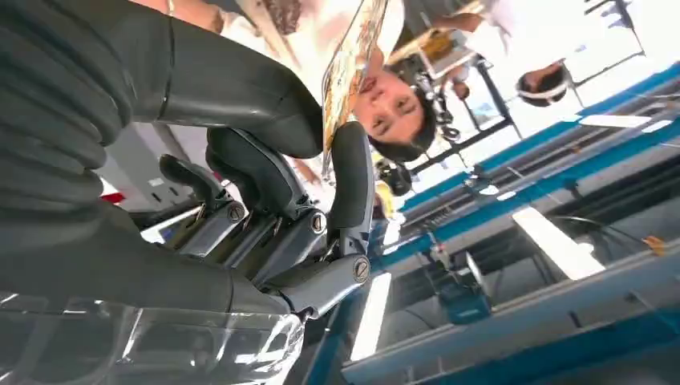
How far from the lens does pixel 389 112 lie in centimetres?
78.7
